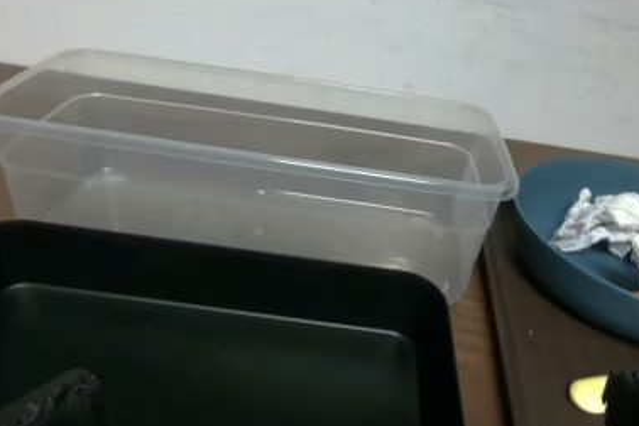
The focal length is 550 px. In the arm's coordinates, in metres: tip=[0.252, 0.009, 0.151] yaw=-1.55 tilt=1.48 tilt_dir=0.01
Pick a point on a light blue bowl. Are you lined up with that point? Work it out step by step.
Light blue bowl: pixel (594, 283)
Spot straight below the gripper: below the image
Offset right in the image ~ 0.165 m
Offset up in the image ~ 0.196 m
Image right, in the arm's axes = (cos(yaw), sin(yaw)) = (cos(-1.55), sin(-1.55)) = (0.021, -1.000)
Image up, in the arm's axes = (-sin(yaw), cos(yaw)) = (1.000, 0.021)
Move = offset right * image right + offset up * image up = 0.165 * (0.021, -1.000) + 0.196 * (1.000, 0.021) = (0.199, -0.161) m
Target = tip + move = (0.252, 0.009) + (0.199, -0.161) = (0.451, -0.152) m
Distance to move = sqrt(0.199**2 + (-0.161)**2) = 0.256 m
Lined up (within 0.02 m)? 0.256 >= 0.02, so no
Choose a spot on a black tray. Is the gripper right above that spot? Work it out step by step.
Black tray: pixel (267, 359)
Spot straight below the gripper: below the image
Offset right in the image ~ -0.023 m
Offset up in the image ~ 0.151 m
Image right, in the arm's axes = (cos(yaw), sin(yaw)) = (cos(-1.55), sin(-1.55)) = (0.021, -1.000)
Image up, in the arm's axes = (-sin(yaw), cos(yaw)) = (1.000, 0.021)
Move = offset right * image right + offset up * image up = -0.023 * (0.021, -1.000) + 0.151 * (1.000, 0.021) = (0.151, 0.026) m
Target = tip + move = (0.252, 0.009) + (0.151, 0.026) = (0.403, 0.035) m
Distance to move = sqrt(0.151**2 + 0.026**2) = 0.153 m
Lined up (within 0.02 m)? 0.153 >= 0.02, so no
